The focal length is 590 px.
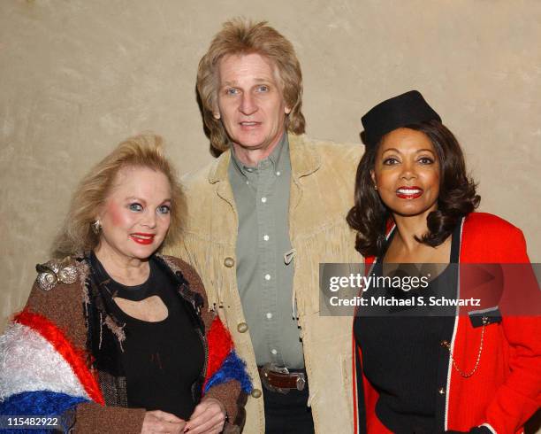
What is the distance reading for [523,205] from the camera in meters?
3.16

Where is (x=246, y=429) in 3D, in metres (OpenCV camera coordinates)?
(-0.11, 0.98, 2.73)

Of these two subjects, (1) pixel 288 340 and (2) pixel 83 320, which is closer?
(2) pixel 83 320

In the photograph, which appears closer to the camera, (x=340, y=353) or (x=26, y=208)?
(x=340, y=353)

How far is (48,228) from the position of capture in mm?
3258

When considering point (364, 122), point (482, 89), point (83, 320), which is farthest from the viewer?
point (482, 89)

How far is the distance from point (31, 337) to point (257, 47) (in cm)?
158

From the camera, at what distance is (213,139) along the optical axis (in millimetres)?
3035

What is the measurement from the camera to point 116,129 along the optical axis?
3.18 meters

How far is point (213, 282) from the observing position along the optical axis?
279cm

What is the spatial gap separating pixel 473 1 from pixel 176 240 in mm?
1947

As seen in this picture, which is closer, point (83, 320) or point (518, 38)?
point (83, 320)

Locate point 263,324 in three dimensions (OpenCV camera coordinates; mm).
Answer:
(-31, 497, 2723)

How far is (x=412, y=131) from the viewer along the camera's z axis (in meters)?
2.40

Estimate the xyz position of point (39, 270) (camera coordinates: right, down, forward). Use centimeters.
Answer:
(-87, 20, 221)

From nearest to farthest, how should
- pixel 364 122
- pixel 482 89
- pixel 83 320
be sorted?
pixel 83 320, pixel 364 122, pixel 482 89

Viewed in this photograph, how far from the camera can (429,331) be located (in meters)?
2.27

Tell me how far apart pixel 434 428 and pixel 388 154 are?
3.56ft

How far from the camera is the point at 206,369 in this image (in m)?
2.51

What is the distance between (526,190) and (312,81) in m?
1.29

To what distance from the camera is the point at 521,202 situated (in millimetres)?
3162

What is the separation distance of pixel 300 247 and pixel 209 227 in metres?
0.47

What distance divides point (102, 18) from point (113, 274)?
1492 millimetres
